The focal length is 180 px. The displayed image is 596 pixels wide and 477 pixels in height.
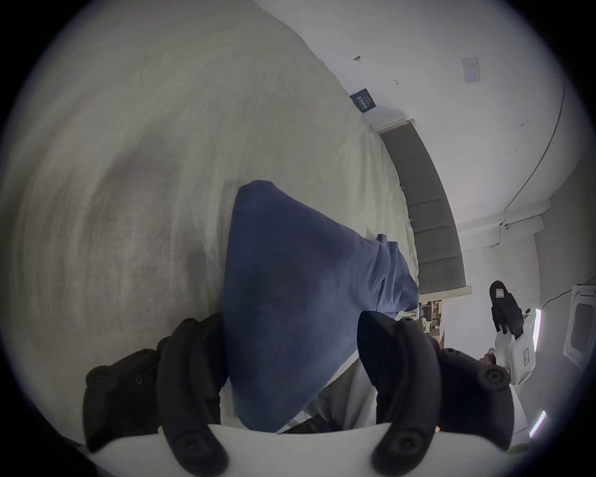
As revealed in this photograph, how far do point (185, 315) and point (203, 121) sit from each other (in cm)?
12.7

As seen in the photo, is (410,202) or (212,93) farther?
(410,202)

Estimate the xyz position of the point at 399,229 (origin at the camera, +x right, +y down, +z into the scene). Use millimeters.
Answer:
(421, -41, 656)

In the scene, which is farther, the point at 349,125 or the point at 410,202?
the point at 410,202

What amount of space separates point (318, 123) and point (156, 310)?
30.2 cm

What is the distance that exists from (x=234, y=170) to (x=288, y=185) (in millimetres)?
58

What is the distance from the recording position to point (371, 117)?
1031mm

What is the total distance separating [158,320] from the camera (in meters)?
0.06

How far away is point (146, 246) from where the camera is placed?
6.6 centimetres

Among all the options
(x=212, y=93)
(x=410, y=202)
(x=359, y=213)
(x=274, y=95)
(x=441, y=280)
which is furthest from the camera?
(x=410, y=202)

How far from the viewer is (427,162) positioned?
0.82 metres

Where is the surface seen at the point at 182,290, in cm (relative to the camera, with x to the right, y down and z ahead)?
(-6.1, 2.7, 7.8)

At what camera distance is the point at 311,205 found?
18.2 cm

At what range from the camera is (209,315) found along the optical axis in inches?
3.45

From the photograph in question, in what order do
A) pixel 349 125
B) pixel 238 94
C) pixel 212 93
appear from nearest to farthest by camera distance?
pixel 212 93, pixel 238 94, pixel 349 125

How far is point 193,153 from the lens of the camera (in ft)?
0.30

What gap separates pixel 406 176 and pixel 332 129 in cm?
86.4

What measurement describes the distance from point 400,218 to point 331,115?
0.58 metres

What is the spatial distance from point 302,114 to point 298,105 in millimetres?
16

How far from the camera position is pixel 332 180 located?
0.23 metres

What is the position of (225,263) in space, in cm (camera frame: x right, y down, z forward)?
(-4.5, 1.5, 10.2)

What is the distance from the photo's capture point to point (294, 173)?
0.554 feet

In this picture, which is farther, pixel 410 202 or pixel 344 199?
pixel 410 202
